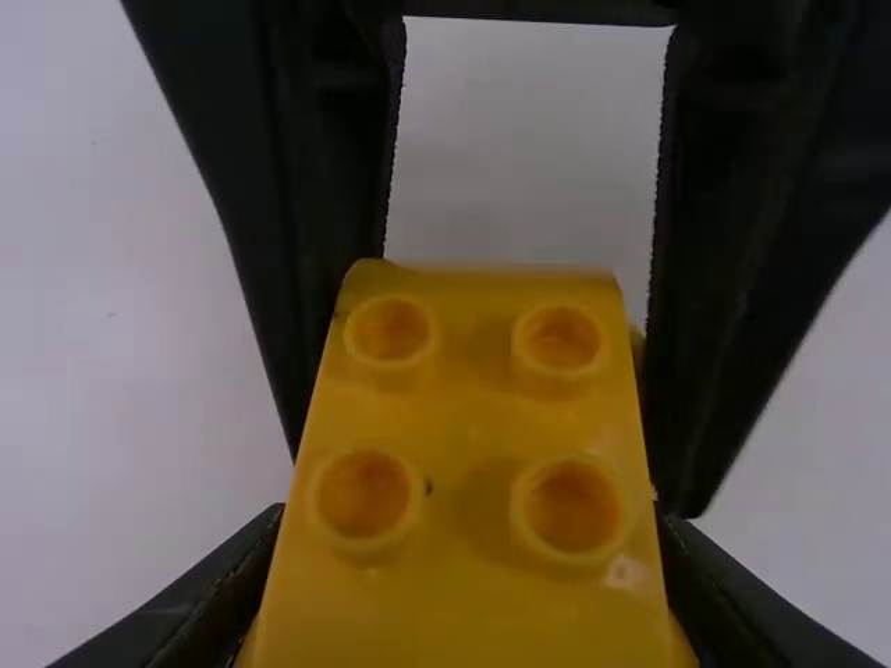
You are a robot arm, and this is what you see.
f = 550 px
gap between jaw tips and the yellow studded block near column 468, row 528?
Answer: About 4.8 centimetres.
